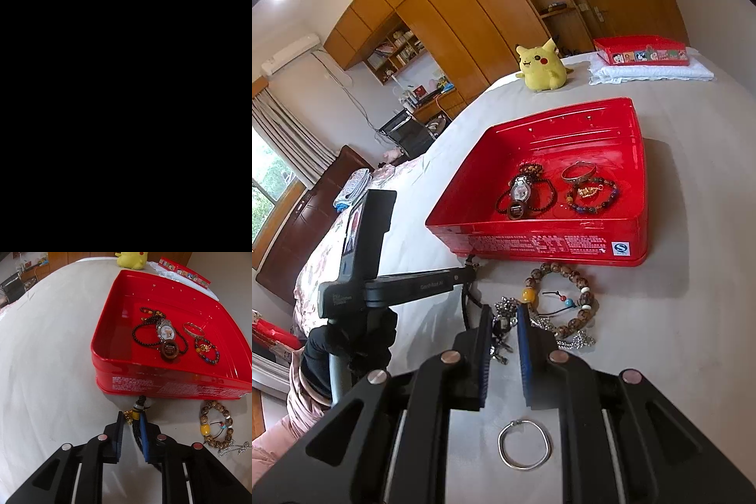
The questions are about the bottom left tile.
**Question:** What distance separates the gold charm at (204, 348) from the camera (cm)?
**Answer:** ~17.8 centimeters.

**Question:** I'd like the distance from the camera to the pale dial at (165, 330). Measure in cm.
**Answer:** ~15.9 centimeters.

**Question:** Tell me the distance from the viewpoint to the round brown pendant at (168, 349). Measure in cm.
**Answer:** ~15.2 centimeters.

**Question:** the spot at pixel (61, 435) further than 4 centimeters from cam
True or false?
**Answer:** True.

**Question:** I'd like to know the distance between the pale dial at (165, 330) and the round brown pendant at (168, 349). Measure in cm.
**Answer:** ~3.1 centimeters.

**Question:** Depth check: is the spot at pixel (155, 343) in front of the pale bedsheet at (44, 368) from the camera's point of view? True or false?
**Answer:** False.

